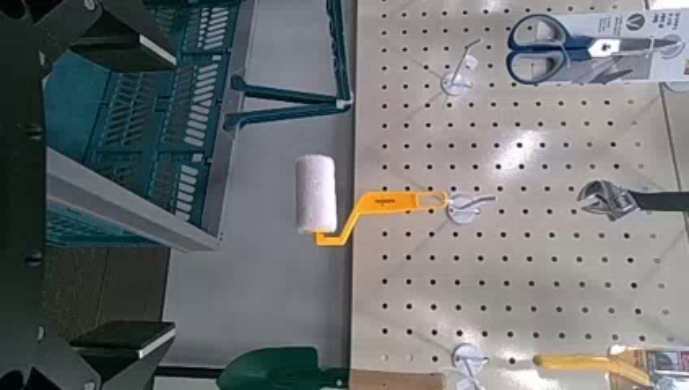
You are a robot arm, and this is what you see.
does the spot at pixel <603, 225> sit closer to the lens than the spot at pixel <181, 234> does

No

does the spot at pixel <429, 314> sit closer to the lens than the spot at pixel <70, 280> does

No

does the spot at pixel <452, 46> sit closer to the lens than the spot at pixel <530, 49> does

No

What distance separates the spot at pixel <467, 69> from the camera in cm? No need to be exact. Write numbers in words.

Forty-eight centimetres

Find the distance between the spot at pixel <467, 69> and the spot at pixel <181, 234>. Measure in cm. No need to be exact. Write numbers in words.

Forty-two centimetres

